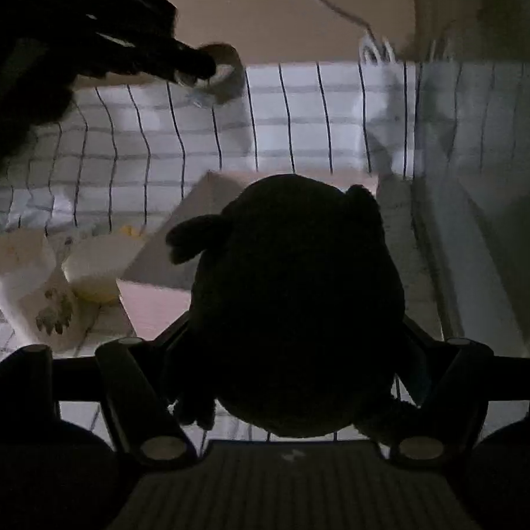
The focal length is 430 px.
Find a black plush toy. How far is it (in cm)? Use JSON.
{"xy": [296, 308], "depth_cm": 9.5}
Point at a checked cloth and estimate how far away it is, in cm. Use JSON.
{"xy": [147, 150], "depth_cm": 52.0}
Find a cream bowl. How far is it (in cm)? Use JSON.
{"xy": [100, 267], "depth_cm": 41.0}
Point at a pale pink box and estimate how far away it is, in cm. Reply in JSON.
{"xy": [165, 296], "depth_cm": 31.5}
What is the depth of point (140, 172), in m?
0.519
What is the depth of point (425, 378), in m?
0.089
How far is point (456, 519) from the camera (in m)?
0.039
